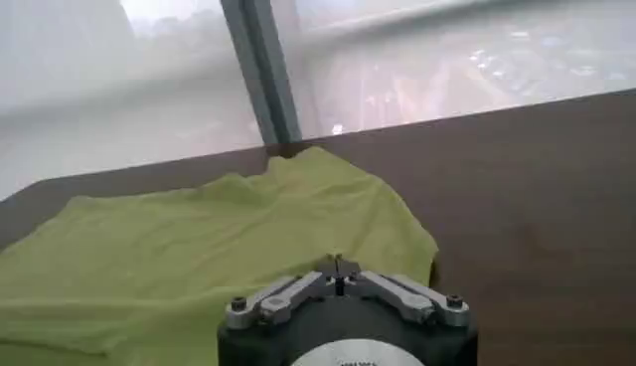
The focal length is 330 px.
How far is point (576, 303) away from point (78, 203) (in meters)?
0.70

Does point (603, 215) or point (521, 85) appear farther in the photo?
point (521, 85)

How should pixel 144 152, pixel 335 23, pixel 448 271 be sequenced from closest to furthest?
pixel 448 271 → pixel 335 23 → pixel 144 152

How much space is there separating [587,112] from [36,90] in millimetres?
1150

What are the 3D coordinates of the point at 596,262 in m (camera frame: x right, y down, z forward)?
(0.209, 0.056, 0.242)

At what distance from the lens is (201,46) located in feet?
2.33

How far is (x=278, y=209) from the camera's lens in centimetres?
40.7

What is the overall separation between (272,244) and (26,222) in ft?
1.63

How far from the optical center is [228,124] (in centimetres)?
79.9

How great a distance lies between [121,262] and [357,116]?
557 millimetres

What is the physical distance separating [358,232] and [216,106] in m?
0.58

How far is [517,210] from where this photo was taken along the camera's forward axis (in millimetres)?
312

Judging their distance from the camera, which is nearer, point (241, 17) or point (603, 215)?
point (603, 215)

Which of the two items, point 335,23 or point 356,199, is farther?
point 335,23

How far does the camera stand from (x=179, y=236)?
40.0 centimetres

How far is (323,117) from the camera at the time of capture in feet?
2.54

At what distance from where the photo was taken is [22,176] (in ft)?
3.06

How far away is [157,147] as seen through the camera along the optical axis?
84.6cm

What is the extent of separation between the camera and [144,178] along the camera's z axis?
1.997 ft

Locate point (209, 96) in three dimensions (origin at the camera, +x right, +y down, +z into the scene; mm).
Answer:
(-265, -215, 768)

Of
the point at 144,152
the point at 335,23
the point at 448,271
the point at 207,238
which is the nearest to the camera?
the point at 448,271

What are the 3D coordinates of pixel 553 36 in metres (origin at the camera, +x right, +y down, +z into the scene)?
(0.451, -0.293, 0.620)

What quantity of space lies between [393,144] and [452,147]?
0.291 feet
